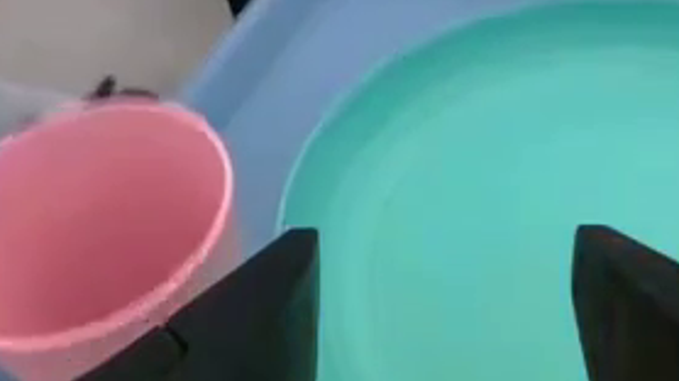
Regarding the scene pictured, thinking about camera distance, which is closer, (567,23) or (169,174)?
(169,174)

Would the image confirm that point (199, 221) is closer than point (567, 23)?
Yes

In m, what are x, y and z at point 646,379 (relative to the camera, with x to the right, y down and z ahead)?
(0.033, 0.020, 0.085)

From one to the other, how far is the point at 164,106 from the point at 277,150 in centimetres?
13.5

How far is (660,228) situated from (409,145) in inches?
4.11

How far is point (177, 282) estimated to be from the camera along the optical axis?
0.624 ft

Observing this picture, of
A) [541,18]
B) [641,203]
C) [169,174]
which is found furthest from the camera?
[541,18]

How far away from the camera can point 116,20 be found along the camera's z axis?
195.8 cm

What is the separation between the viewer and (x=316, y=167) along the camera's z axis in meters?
0.312

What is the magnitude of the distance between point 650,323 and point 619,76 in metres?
0.281

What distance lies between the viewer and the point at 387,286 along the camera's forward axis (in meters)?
0.294

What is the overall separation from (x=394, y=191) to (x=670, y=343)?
0.242 meters

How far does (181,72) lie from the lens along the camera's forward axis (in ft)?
5.862

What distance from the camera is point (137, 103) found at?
0.236m

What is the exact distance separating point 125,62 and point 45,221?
167.0 centimetres

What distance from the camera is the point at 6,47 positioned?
1.953 meters

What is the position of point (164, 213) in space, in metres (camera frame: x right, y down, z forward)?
(-0.056, 0.007, 0.257)

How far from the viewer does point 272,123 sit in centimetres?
37.7

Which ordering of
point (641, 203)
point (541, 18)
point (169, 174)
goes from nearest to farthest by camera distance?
point (169, 174) < point (641, 203) < point (541, 18)

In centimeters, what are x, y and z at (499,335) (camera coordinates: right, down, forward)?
(5.6, 5.0, 27.8)

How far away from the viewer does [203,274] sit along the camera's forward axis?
7.80 inches

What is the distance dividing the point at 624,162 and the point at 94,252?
0.674 feet
